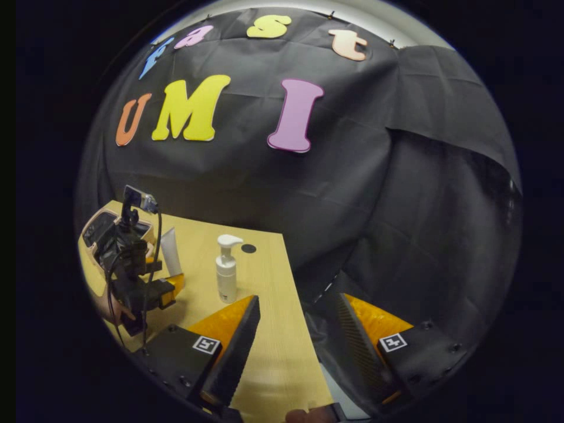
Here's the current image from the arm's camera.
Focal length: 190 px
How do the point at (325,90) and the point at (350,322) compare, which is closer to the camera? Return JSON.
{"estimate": "point at (350,322)"}
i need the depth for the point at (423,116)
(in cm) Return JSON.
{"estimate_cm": 59.1}
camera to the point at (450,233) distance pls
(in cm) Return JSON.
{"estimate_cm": 50.0}
